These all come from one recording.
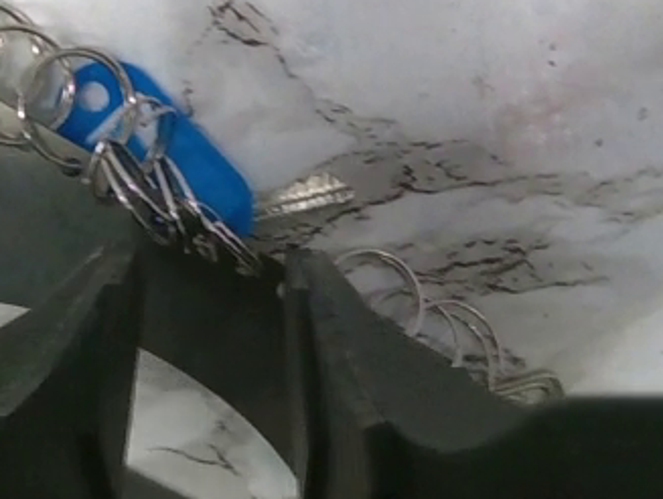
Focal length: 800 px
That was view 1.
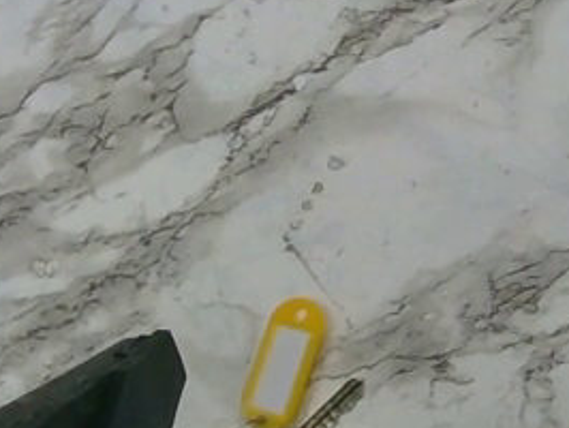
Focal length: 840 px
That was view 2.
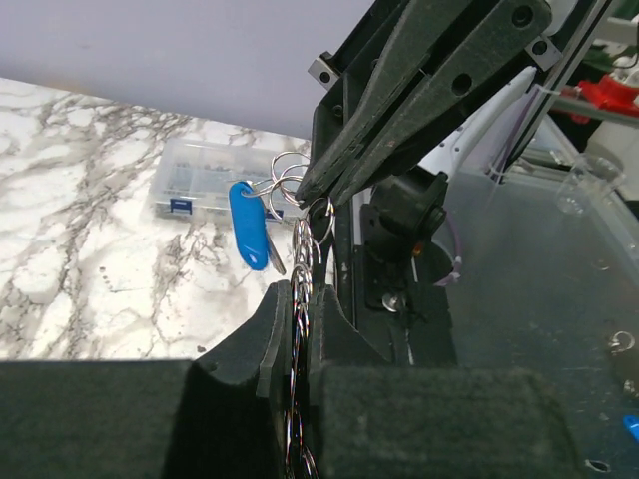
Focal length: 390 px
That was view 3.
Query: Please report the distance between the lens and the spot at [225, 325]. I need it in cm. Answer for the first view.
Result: around 17.3 cm
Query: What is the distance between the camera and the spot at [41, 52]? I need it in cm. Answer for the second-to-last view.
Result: around 37.2 cm
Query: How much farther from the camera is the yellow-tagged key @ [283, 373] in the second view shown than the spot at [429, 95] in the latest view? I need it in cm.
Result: 13.7 cm
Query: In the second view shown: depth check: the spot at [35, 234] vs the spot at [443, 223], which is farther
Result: the spot at [35, 234]
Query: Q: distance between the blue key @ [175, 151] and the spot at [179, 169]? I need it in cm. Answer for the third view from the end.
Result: around 0.4 cm
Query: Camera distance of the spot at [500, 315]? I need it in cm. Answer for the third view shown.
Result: around 52.7 cm
